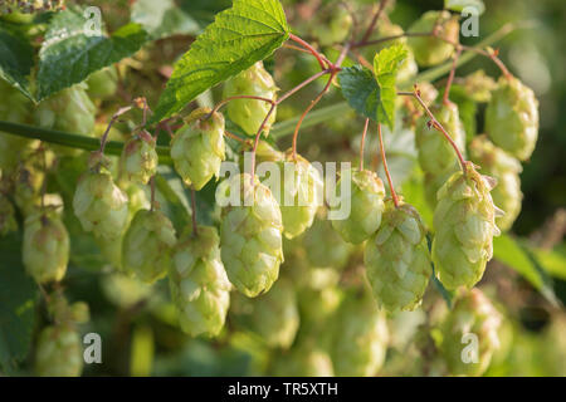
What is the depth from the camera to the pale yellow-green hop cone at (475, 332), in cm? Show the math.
Opposite edges: (476, 288), (465, 375)
Actual size parallel to the image plane ≈ 2.8 cm
Size in pixels = √((476 - 465)² + (375 - 288)²) = 88 px
Focal length ≈ 1450 px
Depth = focal length × actual size / size in pixels = 1450 × 2.8 / 88 = 46.1 cm
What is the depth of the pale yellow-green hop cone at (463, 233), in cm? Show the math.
Opposite edges: (472, 162), (450, 290)
Actual size parallel to the image plane ≈ 3.4 cm
Size in pixels = √((472 - 450)² + (290 - 162)²) = 130 px
Depth = focal length × actual size / size in pixels = 1450 × 3.4 / 130 = 37.9 cm
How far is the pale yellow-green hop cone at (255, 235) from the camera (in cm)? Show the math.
Opposite edges: (249, 174), (252, 298)
Actual size parallel to the image plane ≈ 3.2 cm
Size in pixels = √((252 - 249)² + (298 - 174)²) = 124 px
Depth = focal length × actual size / size in pixels = 1450 × 3.2 / 124 = 37.4 cm
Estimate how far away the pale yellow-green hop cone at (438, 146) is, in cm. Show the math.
Opposite edges: (441, 102), (441, 174)
Actual size parallel to the image plane ≈ 2.1 cm
Size in pixels = 174 - 102 = 72 px
Depth = focal length × actual size / size in pixels = 1450 × 2.1 / 72 = 42.3 cm
